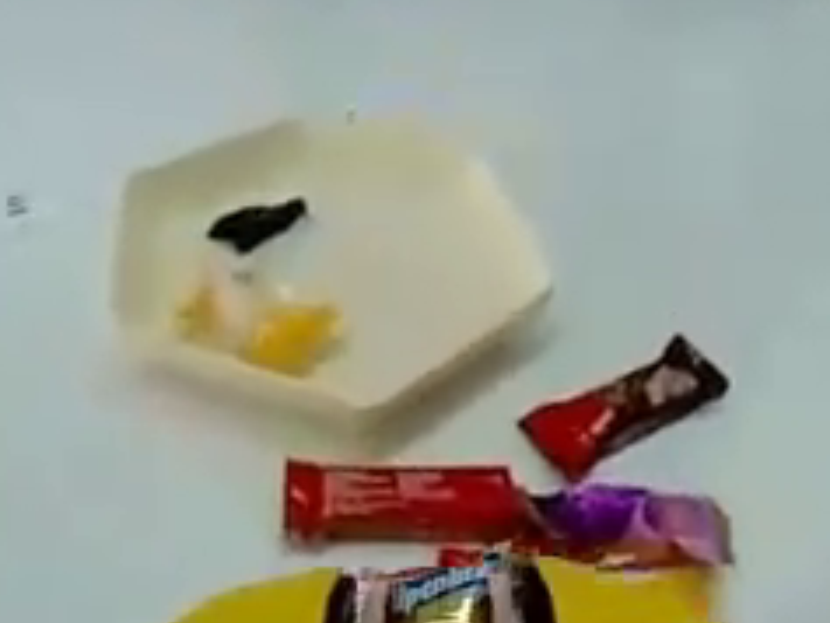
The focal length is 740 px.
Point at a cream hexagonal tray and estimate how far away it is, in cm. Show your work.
Pixel: (393, 351)
Opposite edges: (110, 274), (548, 274)
Apparent size = 548 − 110 = 438 px
Real size ≈ 19.7 cm
Depth = focal length × real size / apparent size = 740 × 19.7 / 438 = 33.3 cm
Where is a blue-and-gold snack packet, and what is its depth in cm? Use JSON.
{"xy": [450, 603], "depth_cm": 10.3}
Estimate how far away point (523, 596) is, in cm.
9.7
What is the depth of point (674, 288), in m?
0.385
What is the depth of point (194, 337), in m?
0.296
